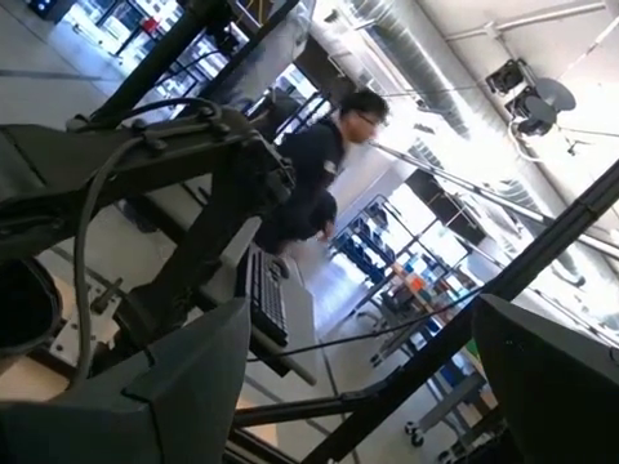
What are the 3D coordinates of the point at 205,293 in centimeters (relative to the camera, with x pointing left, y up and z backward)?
(22.4, -13.3, -91.1)

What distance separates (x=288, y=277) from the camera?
1410 millimetres

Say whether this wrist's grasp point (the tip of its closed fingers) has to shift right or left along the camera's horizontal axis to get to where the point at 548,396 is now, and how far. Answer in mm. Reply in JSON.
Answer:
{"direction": "right", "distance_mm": 31}

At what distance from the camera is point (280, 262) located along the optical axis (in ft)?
4.772

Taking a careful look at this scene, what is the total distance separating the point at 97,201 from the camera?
11.19 inches

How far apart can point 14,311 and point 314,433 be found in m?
2.627

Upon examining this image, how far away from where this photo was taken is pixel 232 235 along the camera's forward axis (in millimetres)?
507

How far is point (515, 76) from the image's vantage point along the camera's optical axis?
3582mm

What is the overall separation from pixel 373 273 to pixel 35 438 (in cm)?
512.6

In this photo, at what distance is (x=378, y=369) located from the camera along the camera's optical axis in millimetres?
4601

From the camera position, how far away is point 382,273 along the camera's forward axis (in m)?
5.059

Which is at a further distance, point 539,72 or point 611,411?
point 539,72

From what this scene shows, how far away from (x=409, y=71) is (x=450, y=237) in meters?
1.963

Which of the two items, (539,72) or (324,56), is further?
(324,56)

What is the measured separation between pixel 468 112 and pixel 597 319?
2834 mm

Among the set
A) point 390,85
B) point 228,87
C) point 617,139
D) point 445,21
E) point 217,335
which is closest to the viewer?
point 217,335

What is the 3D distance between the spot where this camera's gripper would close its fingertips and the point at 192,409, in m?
0.050

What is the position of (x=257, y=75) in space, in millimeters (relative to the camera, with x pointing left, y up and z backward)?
(120, 360, -968)

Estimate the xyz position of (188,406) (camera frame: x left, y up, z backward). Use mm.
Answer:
(20, -30, -71)

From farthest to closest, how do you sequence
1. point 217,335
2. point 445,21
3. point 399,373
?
point 445,21 > point 399,373 > point 217,335

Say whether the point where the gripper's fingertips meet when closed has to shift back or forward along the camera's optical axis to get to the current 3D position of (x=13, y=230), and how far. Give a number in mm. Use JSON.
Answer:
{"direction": "forward", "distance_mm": 124}

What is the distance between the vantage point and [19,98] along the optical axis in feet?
10.257

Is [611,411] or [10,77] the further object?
[10,77]

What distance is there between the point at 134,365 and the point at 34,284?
1.537ft

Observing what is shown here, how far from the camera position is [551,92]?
7.107 ft

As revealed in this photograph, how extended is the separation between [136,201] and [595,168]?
408.4cm

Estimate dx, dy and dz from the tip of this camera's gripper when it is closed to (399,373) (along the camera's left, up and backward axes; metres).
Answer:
(-0.129, -0.204, -0.548)
